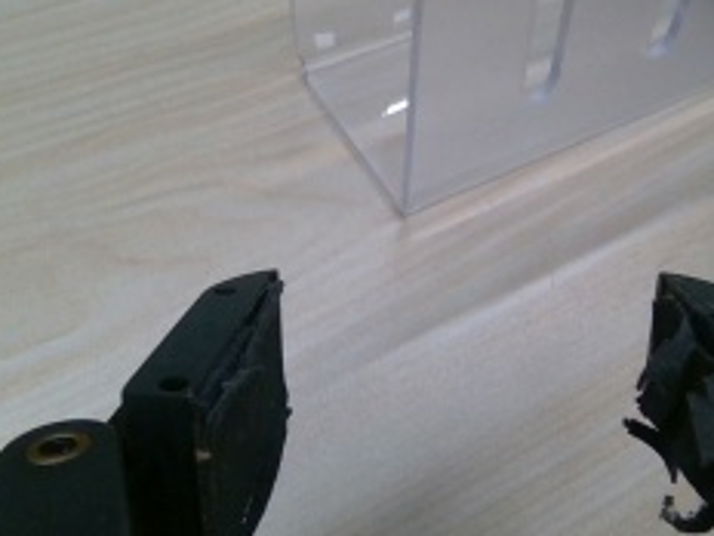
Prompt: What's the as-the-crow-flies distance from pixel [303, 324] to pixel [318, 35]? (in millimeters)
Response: 94

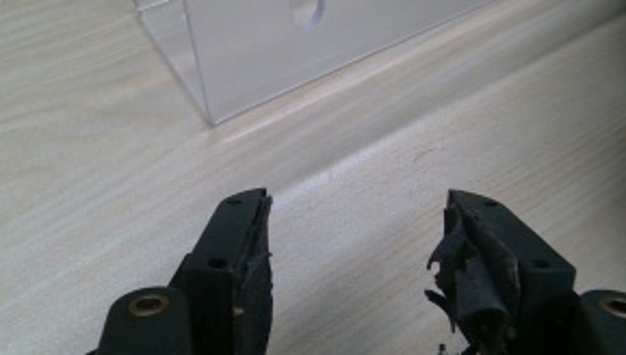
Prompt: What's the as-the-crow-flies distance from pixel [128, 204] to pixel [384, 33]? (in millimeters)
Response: 108

